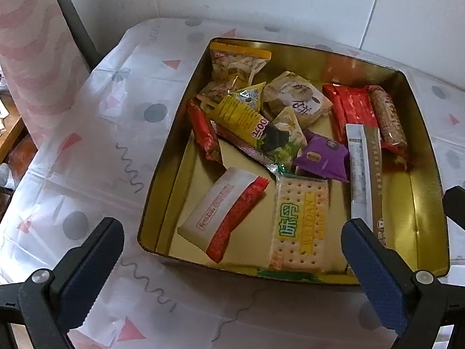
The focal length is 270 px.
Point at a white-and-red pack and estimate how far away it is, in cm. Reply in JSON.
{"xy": [225, 212], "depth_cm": 22.6}
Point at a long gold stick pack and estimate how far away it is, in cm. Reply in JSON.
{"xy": [364, 182], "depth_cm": 24.1}
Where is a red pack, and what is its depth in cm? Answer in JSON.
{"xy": [351, 108], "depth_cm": 31.3}
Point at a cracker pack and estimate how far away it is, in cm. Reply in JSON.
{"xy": [299, 225], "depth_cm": 21.1}
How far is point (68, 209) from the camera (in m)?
0.242
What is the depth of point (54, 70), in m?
0.355
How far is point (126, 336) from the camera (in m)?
0.173
